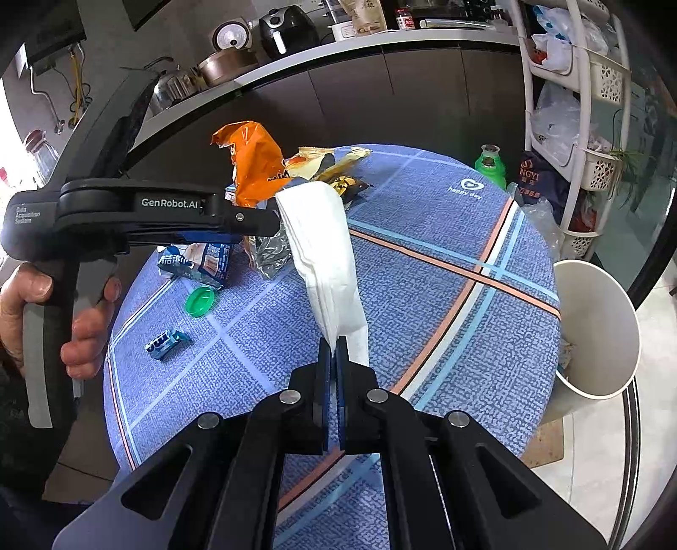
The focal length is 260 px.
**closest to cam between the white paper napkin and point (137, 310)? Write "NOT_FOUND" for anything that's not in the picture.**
The white paper napkin.

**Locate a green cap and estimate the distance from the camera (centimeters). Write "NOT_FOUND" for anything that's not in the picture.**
(200, 301), 25.9 centimetres

